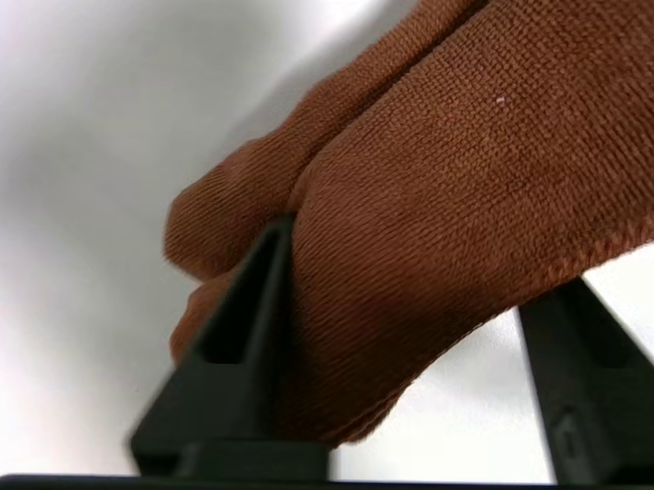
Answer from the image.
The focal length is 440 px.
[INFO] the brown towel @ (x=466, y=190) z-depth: 9.6 centimetres
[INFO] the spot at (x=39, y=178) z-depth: 17.1 centimetres
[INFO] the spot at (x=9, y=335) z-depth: 19.1 centimetres
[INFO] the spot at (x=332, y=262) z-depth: 10.5 centimetres
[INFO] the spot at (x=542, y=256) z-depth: 8.8 centimetres
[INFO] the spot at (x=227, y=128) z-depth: 15.2 centimetres
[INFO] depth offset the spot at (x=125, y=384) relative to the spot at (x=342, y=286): 8.3 centimetres
